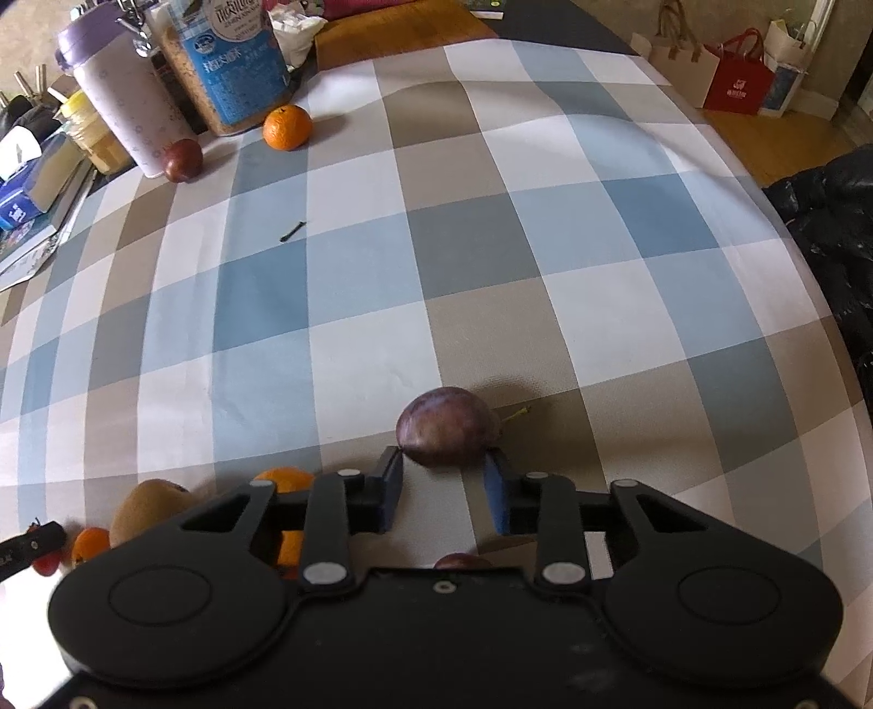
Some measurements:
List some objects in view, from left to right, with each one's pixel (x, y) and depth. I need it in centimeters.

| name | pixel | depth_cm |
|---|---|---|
| brown kiwi | [151, 502] | 14.4 |
| orange fruit | [288, 127] | 25.4 |

